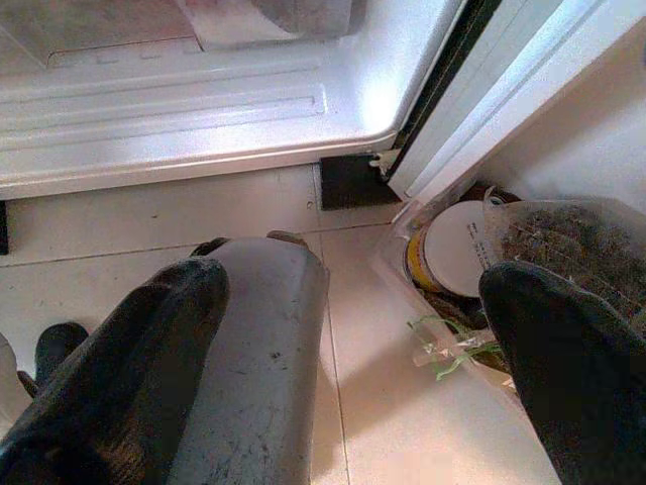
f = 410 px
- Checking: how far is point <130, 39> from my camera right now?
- 0.389 m
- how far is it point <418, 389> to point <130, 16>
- 0.542 m
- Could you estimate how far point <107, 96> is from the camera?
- 0.393 m
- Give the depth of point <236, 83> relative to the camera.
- 0.397 m
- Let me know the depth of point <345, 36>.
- 0.406 m
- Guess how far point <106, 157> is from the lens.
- 0.392 m
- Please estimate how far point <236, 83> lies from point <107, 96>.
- 0.124 m
